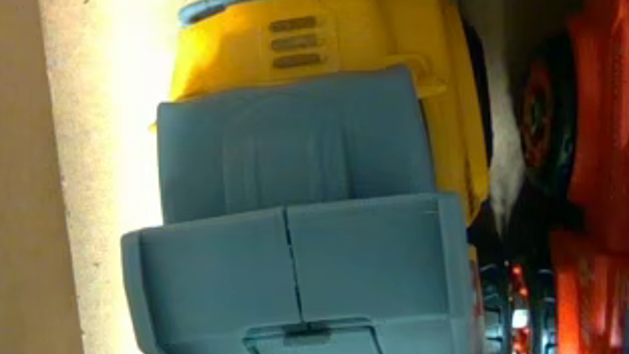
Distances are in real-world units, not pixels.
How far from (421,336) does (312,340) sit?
15mm

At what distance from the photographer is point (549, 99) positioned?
12.0 cm

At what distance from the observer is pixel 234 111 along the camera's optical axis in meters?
0.10

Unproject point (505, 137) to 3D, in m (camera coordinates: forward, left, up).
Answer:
(0.148, -0.044, 0.009)

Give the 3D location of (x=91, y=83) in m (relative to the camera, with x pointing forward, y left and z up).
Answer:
(0.167, 0.055, 0.023)

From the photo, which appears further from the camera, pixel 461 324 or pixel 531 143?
pixel 531 143

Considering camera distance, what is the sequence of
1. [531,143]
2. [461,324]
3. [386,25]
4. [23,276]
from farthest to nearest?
[23,276], [531,143], [386,25], [461,324]

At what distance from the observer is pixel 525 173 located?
14.2 centimetres

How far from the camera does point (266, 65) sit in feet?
0.36

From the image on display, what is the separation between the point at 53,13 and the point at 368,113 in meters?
0.10

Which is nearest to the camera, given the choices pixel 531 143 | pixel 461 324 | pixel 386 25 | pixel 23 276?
pixel 461 324

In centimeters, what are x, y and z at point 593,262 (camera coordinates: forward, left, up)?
(10.7, -4.8, -1.5)

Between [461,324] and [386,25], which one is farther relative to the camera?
[386,25]

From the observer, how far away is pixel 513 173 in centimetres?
14.8

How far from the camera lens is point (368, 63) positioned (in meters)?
0.11

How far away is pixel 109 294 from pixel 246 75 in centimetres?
9.0

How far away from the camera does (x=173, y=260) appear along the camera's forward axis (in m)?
0.09

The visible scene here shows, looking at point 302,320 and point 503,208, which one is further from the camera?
point 503,208

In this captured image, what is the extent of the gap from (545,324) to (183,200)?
2.80 inches

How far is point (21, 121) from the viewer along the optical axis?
161 mm

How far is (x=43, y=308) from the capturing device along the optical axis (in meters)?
0.17

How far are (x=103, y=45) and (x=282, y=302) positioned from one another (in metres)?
0.10
